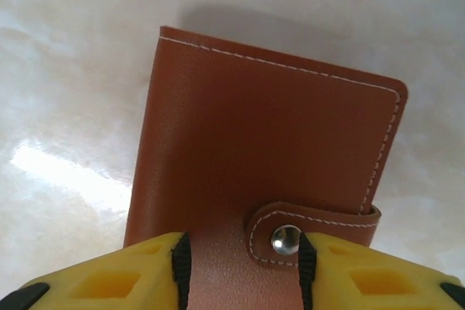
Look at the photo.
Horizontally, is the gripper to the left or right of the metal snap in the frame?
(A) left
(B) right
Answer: (A)
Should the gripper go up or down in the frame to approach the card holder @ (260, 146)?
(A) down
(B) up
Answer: (B)
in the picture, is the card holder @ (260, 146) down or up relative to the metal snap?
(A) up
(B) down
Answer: (A)
